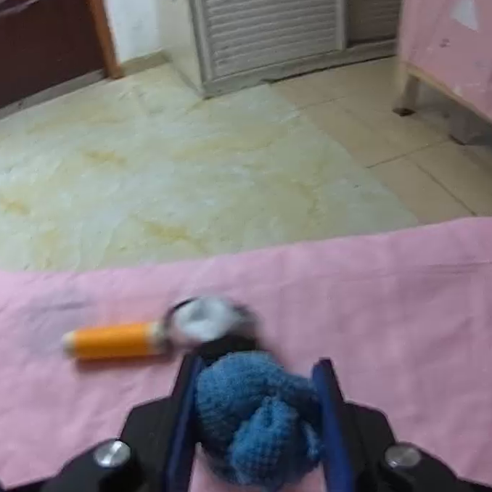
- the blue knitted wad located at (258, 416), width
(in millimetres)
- roughly 27 mm
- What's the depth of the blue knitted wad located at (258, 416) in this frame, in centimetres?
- roughly 9.1 cm
